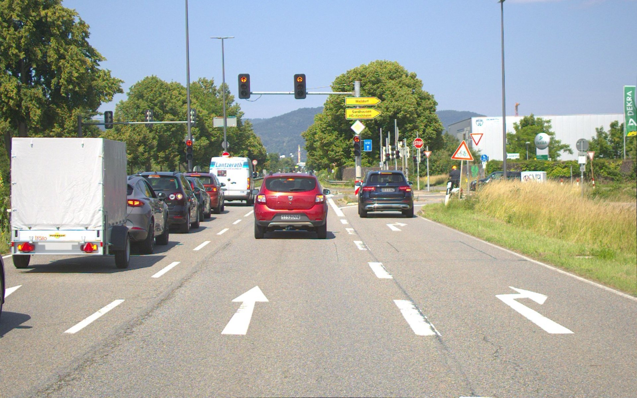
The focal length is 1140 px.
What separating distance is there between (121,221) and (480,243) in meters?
9.16

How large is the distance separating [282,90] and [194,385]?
5640 cm

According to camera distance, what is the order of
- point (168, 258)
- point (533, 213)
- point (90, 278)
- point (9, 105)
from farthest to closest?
point (9, 105) → point (533, 213) → point (168, 258) → point (90, 278)

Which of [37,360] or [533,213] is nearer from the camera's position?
[37,360]

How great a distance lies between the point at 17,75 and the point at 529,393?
248 feet

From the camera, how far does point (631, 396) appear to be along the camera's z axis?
7.88 m

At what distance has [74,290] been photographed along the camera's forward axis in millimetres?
14937

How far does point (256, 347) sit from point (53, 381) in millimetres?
2152

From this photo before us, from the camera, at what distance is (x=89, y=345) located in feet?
33.0

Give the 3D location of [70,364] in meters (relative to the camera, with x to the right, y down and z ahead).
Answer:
(-1.96, 1.34, 9.06)

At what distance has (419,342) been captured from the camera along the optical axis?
33.7 ft

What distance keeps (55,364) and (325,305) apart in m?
4.57

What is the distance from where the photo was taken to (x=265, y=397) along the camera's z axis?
770 cm

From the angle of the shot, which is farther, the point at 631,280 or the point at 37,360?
the point at 631,280

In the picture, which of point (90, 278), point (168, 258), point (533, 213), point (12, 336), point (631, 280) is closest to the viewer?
point (12, 336)

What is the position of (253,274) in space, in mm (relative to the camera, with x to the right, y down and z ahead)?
(-958, 1197, 17312)

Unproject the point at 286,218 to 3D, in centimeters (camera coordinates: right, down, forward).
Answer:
(-70, 53, 2618)

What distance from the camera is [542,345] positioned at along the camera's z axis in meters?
10.2

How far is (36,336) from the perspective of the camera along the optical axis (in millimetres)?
10713

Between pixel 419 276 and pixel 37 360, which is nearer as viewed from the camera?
pixel 37 360

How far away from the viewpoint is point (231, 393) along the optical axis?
7.90m

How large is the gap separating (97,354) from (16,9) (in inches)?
2911

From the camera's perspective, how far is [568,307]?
12976 millimetres
